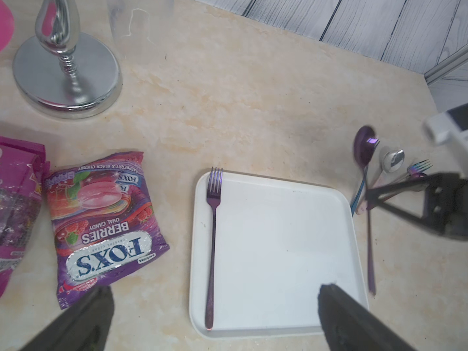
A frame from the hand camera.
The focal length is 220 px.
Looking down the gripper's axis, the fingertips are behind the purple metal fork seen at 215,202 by 22cm.
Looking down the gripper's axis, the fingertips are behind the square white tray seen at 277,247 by 20cm.
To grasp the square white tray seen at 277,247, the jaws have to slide right.
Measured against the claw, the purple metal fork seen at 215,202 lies right.
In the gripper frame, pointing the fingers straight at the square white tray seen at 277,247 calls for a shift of 11cm to the right and 18cm down.
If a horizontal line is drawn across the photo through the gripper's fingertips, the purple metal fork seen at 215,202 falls above it.
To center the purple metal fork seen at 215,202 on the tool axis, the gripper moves 1cm to the right and 12cm down.
